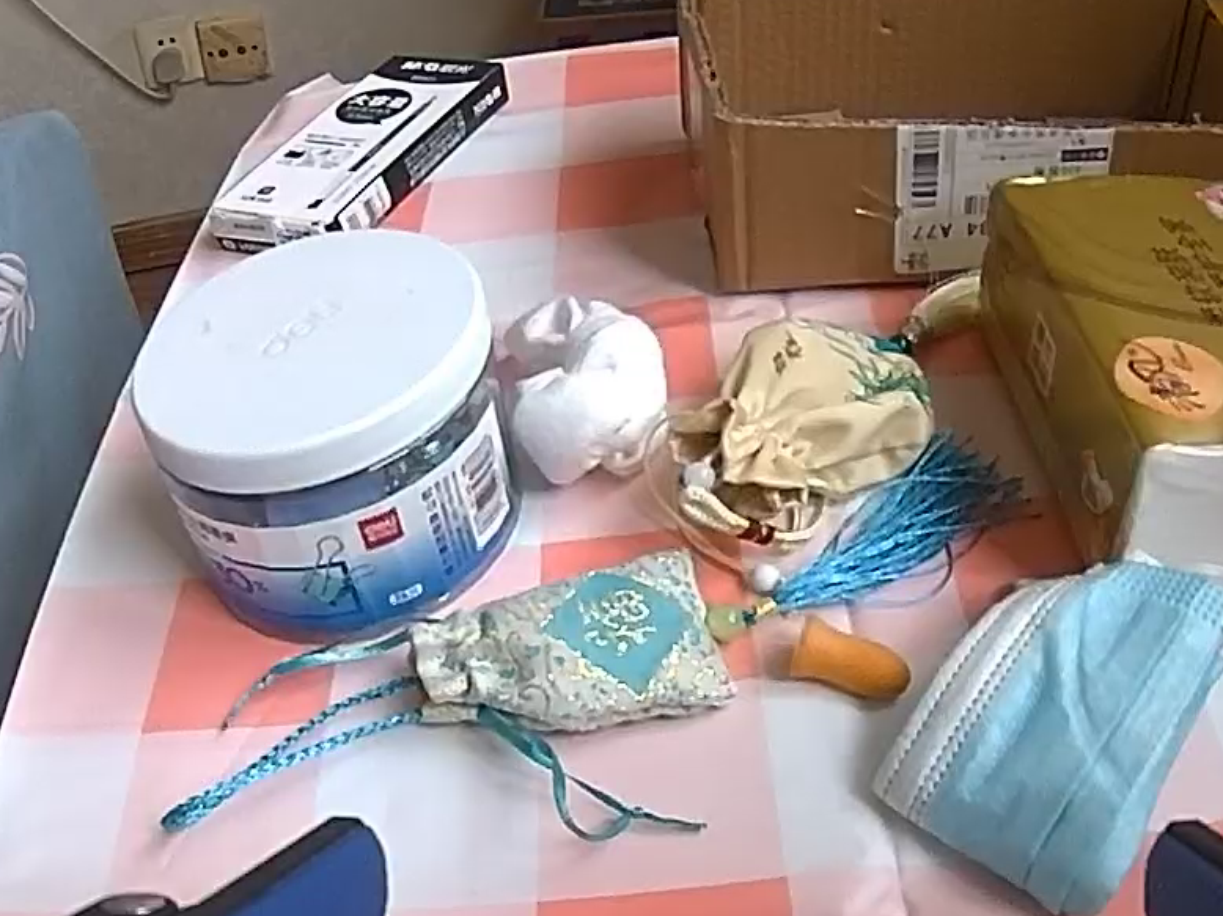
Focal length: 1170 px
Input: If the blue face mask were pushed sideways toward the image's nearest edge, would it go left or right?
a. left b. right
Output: b.
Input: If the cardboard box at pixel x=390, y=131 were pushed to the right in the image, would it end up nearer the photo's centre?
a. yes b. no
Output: a.
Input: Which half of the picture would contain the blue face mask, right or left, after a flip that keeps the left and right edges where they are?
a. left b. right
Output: b.
